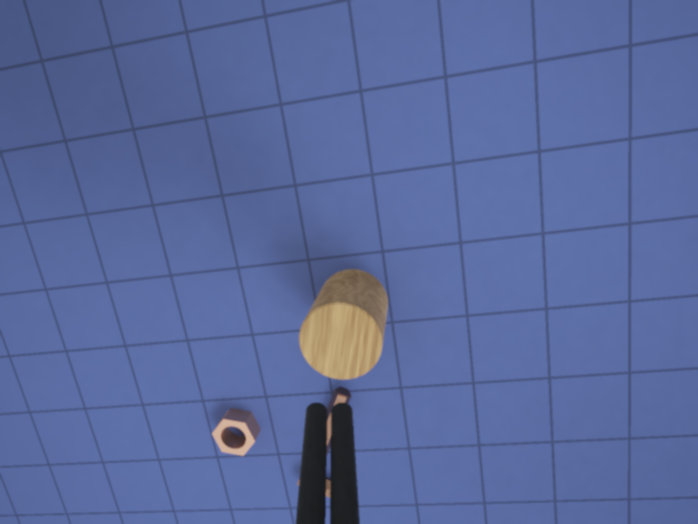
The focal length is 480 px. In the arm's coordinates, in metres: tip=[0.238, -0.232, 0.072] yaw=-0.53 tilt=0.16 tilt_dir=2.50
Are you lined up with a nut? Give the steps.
Nut: at (232, 439)
Going straight down, the gripper lands at: (348, 356)
Gap right in the picture: about -0.053 m
Gap up in the picture: about -0.060 m
Picture right, in the arm's axes = (cos(yaw), sin(yaw)) = (cos(-0.53), sin(-0.53)) = (0.863, -0.506)
Picture up, in the arm's axes = (-sin(yaw), cos(yaw)) = (0.506, 0.863)
Move = gap right * picture right + gap up * picture up = -0.053 * (0.863, -0.506) + (-0.060) * (0.506, 0.863) = (-0.076, -0.025) m
New position = tip + move = (0.238, -0.232) + (-0.076, -0.025) = (0.162, -0.257) m
Length of the move = sqrt((-0.076)^2 + (-0.025)^2) = 0.080 m
Lined up (within 0.02 m)? 0.080 >= 0.02, so no
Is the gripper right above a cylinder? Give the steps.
Cylinder: at (345, 325)
Going straight down, the gripper lands at: (348, 356)
Gap right in the picture: about -0.002 m
Gap up in the picture: about 0.011 m
Picture right, in the arm's axes = (cos(yaw), sin(yaw)) = (cos(-0.53), sin(-0.53)) = (0.863, -0.506)
Picture up, in the arm's axes = (-sin(yaw), cos(yaw)) = (0.506, 0.863)
Move = gap right * picture right + gap up * picture up = -0.002 * (0.863, -0.506) + 0.011 * (0.506, 0.863) = (0.004, 0.011) m
New position = tip + move = (0.238, -0.232) + (0.004, 0.011) = (0.242, -0.221) m
Length of the move = sqrt(0.004^2 + 0.011^2) = 0.012 m
Lined up (within 0.02 m)? 0.012 < 0.02, so yes
